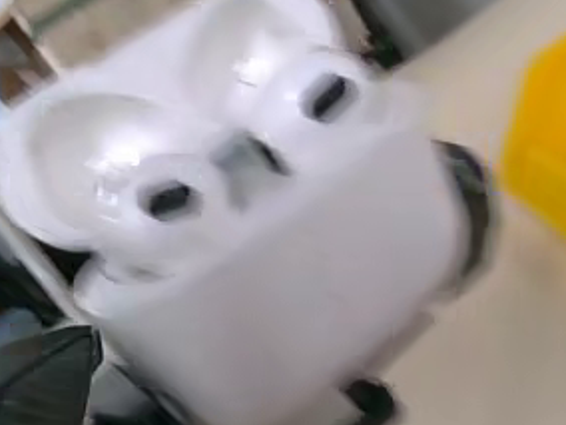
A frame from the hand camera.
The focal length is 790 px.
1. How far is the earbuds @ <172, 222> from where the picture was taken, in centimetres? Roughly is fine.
It's roughly 12 centimetres from the lens.
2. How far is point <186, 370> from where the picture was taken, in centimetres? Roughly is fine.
It's roughly 12 centimetres from the lens.
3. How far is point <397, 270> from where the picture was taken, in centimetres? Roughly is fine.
It's roughly 12 centimetres from the lens.
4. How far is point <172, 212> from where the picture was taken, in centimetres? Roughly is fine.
It's roughly 12 centimetres from the lens.
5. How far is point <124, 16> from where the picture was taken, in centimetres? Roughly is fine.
It's roughly 102 centimetres from the lens.
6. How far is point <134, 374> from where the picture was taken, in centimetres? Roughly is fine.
It's roughly 14 centimetres from the lens.
